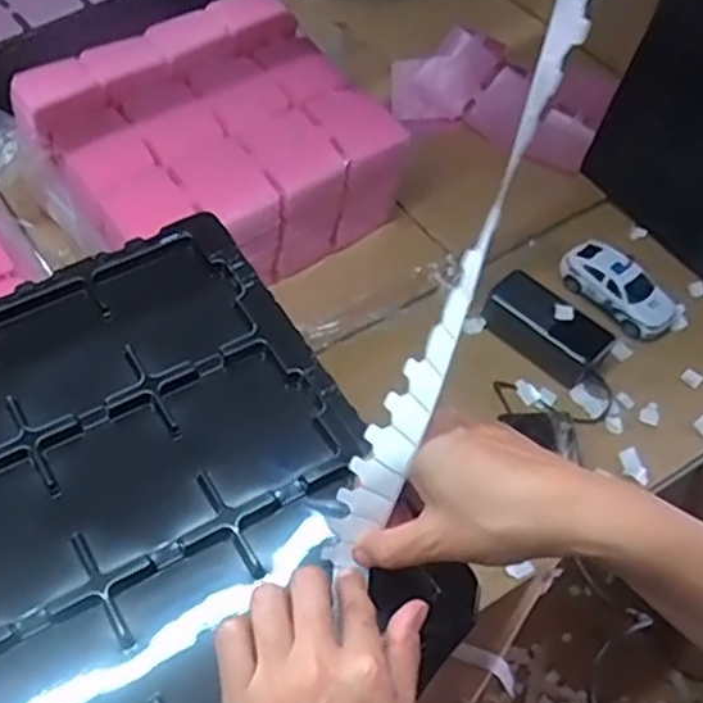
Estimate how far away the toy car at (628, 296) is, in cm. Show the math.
Edges: (569, 249), (673, 330)
Actual size ≈ 14.3 cm
Size in the image = √((673 - 569)² + (330 - 249)²) = 132 px
Focal length ≈ 810 px
Depth = focal length × actual size / size in the image = 810 × 14.3 / 132 = 87.8 cm
